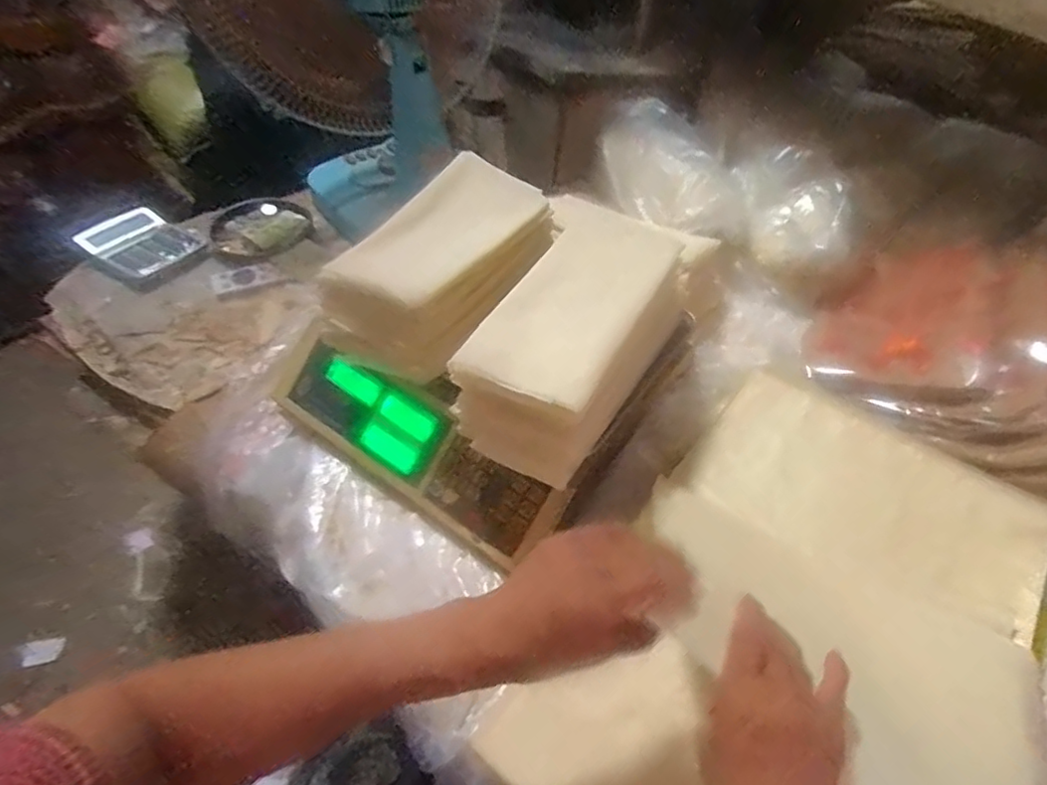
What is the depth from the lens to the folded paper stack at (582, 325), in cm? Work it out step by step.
Edge pixels: (649, 222), (499, 464)
Physical size across the view ~ 26.1 cm
Size in the image = sqrt((649 - 499)**2 + (464 - 222)**2) = 285 px
Focal length ~ 610 px
Distance = focal length * physical size / size in the image = 610 * 26.1 / 285 = 55.9 cm
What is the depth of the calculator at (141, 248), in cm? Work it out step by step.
Edge pixels: (73, 238), (209, 252)
Physical size across the view ~ 18.7 cm
Size in the image = sqrt((209 - 73)**2 + (252 - 238)**2) = 137 px
Distance = focal length * physical size / size in the image = 610 * 18.7 / 137 = 83.3 cm
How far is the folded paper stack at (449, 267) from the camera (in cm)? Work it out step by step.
Edge pixels: (506, 172), (352, 356)
Physical size across the view ~ 24.3 cm
Size in the image = sqrt((506 - 352)**2 + (356 - 172)**2) = 240 px
Distance = focal length * physical size / size in the image = 610 * 24.3 / 240 = 61.8 cm
